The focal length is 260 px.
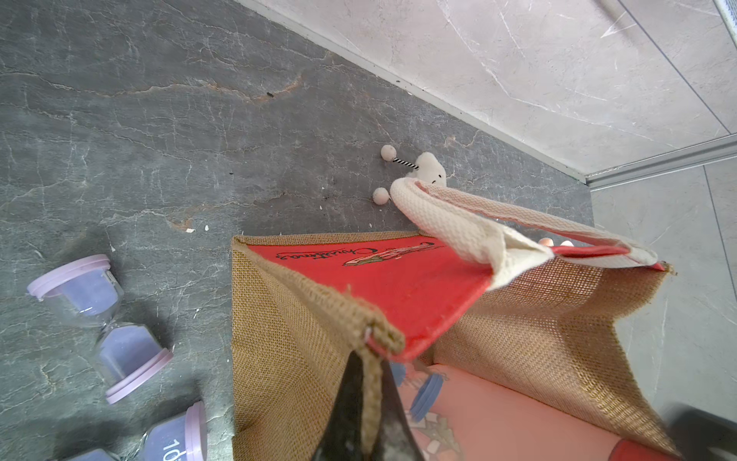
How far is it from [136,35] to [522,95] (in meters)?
0.545

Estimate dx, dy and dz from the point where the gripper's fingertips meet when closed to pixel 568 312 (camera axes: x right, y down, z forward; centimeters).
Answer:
(13.8, 0.9, 8.2)

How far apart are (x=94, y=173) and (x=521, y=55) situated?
0.534 metres

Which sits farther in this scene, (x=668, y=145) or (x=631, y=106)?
(x=668, y=145)

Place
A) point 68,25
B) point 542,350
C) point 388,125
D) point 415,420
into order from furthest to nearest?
point 388,125, point 68,25, point 415,420, point 542,350

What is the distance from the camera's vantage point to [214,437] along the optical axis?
9.42 inches

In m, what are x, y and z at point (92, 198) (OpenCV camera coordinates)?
(-0.243, -0.018, 0.228)

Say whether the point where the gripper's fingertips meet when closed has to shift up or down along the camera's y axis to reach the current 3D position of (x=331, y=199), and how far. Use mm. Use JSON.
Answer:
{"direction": "up", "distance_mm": 76}

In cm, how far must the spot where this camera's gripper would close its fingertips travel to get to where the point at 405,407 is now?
17.2

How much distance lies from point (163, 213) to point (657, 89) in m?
0.718

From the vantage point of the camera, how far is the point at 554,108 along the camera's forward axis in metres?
0.477

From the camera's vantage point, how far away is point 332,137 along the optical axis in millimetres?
346

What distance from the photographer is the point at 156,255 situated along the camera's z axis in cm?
24.2

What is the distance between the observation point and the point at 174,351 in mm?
236

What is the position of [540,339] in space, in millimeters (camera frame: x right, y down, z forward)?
(129, 83, 192)

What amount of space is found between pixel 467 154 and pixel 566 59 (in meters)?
0.182

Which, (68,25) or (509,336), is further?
(68,25)

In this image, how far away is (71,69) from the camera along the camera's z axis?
0.236 m

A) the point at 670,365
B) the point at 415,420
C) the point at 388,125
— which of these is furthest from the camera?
the point at 670,365

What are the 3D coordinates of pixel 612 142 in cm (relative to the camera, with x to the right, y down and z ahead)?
(52.9, -15.8, 55.6)

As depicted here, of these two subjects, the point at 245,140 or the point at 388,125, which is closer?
the point at 245,140

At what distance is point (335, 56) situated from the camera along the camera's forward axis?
0.370m

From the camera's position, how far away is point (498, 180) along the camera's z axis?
497 mm

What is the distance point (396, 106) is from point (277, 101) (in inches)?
7.20

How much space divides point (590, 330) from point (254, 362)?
267 millimetres

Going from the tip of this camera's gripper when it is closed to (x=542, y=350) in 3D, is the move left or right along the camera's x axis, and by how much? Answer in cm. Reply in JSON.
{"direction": "right", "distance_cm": 13.0}

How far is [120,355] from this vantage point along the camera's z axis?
19.6 cm
